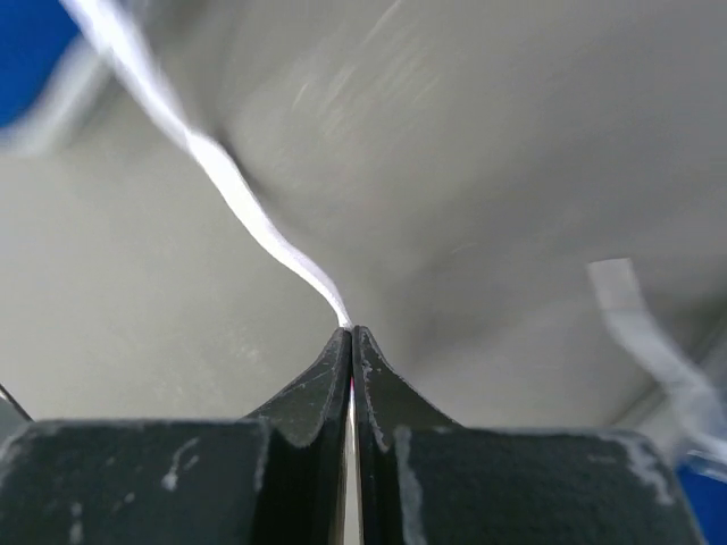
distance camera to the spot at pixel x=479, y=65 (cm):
14.8
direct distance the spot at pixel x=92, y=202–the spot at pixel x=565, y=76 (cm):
19.7
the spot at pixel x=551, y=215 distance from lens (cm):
16.0
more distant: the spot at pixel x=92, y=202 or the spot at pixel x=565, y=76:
spot at pixel x=92, y=202
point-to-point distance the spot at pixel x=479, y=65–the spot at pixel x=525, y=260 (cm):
7.1
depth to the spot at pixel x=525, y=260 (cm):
16.7
